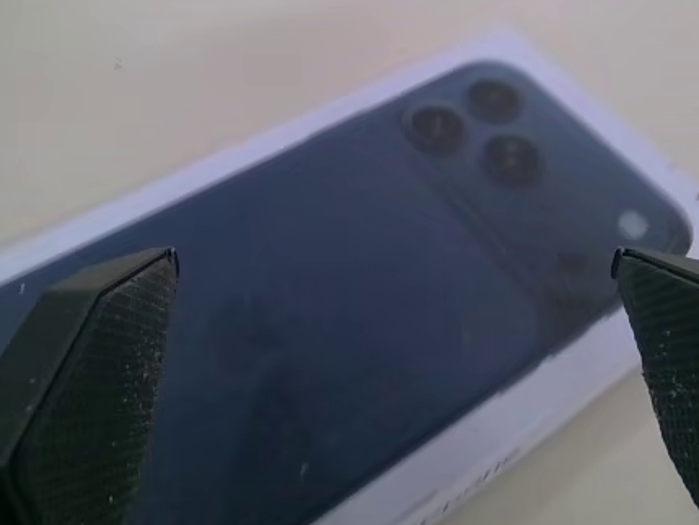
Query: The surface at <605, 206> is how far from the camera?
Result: About 150 mm.
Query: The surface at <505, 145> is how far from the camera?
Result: About 158 mm.
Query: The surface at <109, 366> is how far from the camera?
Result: About 74 mm.
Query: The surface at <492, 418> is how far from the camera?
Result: About 123 mm.
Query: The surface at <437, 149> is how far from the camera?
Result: About 157 mm.
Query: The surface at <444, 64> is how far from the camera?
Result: About 175 mm.
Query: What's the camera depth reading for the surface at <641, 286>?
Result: About 95 mm.
